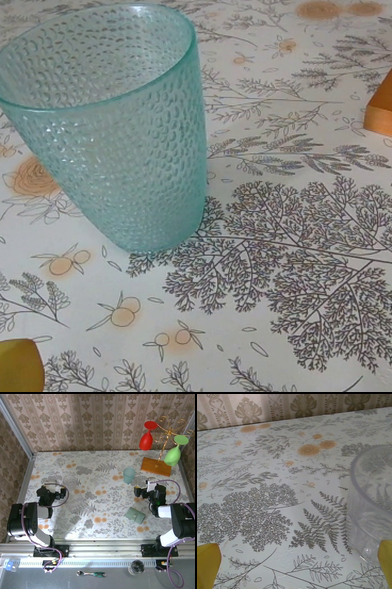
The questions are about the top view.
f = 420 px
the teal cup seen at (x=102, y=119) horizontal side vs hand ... left
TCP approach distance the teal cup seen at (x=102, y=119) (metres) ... 0.06
